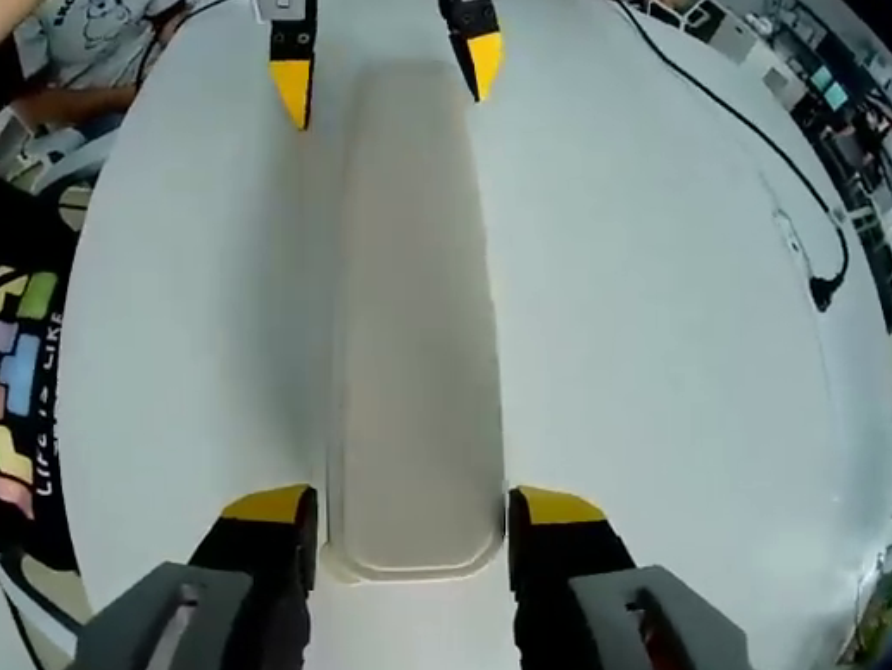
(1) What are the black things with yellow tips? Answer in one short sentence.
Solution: They are gripper fingers.
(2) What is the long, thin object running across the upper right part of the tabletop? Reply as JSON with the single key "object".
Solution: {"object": "black cable"}
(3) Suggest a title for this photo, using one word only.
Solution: Robotics
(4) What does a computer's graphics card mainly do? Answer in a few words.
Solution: Renders images for display
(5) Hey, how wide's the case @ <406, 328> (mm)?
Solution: 51 mm
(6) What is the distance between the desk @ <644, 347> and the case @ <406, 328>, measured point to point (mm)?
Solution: 122 mm
